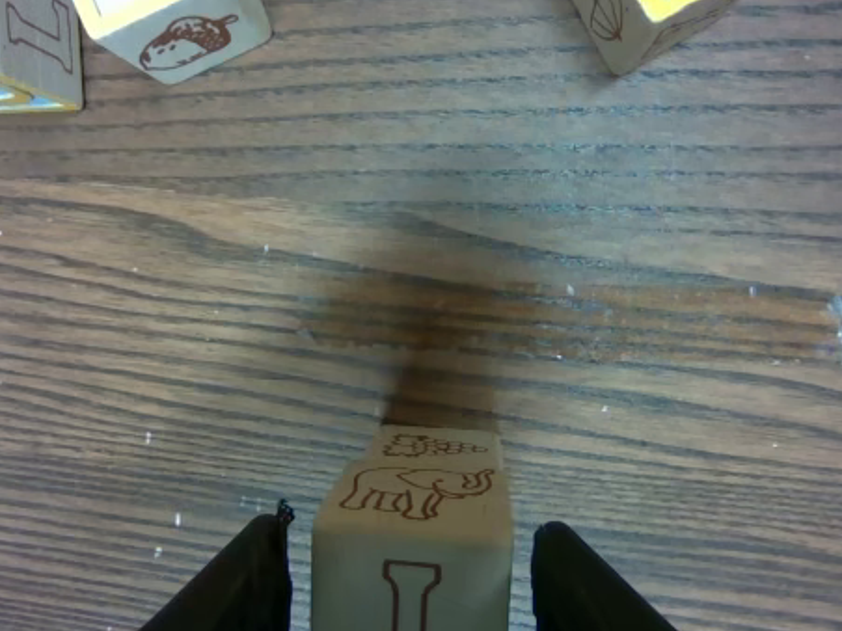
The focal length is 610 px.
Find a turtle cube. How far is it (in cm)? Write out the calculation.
Pixel: (174, 36)
Edges: (95, 40), (267, 40)
Size in the image = 267 - 95 = 172 px
Actual size ≈ 3.8 cm
Depth = focal length × actual size / size in the image = 610 × 3.8 / 172 = 13.5 cm
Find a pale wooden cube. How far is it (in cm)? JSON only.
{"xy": [638, 26], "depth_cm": 11.5}
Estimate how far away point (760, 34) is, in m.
0.136
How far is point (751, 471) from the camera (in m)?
0.144
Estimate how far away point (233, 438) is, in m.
0.154
